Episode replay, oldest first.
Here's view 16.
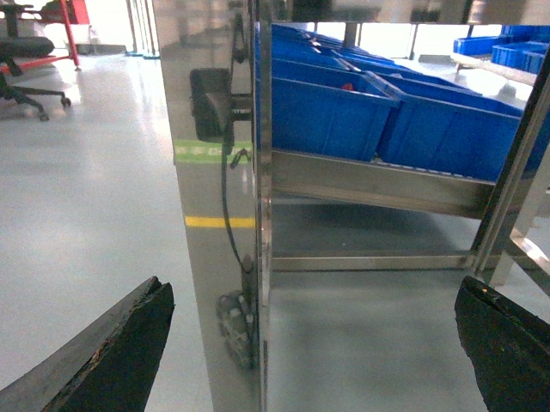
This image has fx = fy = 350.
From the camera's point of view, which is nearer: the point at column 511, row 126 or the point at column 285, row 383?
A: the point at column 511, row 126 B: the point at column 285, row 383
B
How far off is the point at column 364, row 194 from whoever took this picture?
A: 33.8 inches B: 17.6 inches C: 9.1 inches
A
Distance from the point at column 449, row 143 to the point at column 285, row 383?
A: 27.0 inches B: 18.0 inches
A
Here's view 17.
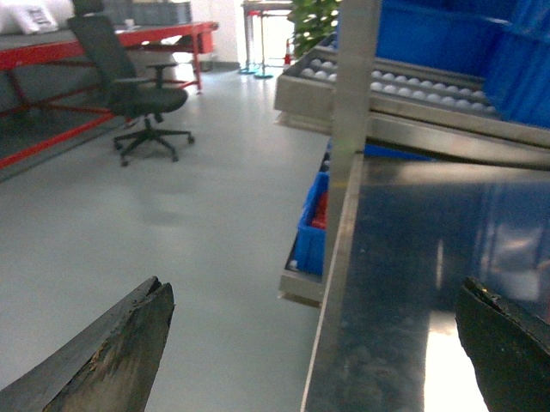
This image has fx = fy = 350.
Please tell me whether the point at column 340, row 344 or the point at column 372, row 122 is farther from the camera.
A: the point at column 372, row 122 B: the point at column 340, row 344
A
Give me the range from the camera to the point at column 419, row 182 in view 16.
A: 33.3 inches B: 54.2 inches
A
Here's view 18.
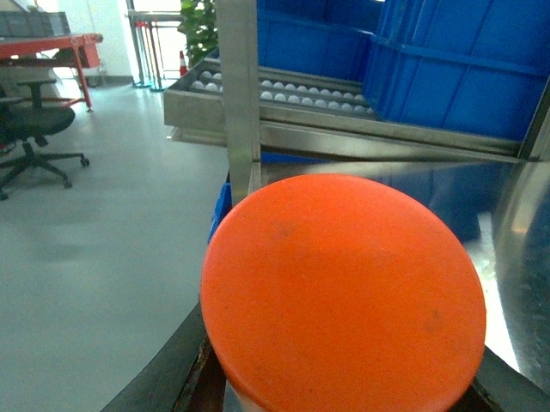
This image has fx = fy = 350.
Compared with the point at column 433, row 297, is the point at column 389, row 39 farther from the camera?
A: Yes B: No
A
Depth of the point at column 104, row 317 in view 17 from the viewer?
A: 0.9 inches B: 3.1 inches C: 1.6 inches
B
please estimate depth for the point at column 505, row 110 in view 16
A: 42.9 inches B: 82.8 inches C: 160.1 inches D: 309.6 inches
A
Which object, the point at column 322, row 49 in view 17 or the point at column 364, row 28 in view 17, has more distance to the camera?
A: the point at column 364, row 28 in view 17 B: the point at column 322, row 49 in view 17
B
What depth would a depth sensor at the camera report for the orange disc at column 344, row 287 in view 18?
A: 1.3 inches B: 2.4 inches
B
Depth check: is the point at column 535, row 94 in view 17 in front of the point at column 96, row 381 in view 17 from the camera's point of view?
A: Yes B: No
B
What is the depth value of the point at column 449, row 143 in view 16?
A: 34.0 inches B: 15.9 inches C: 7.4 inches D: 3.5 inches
A
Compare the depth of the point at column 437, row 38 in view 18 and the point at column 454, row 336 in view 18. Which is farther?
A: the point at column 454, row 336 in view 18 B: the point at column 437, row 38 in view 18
B
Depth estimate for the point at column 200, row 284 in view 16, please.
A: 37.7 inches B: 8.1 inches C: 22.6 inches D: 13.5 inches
B
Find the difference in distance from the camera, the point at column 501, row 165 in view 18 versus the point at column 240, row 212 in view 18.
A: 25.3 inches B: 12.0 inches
A
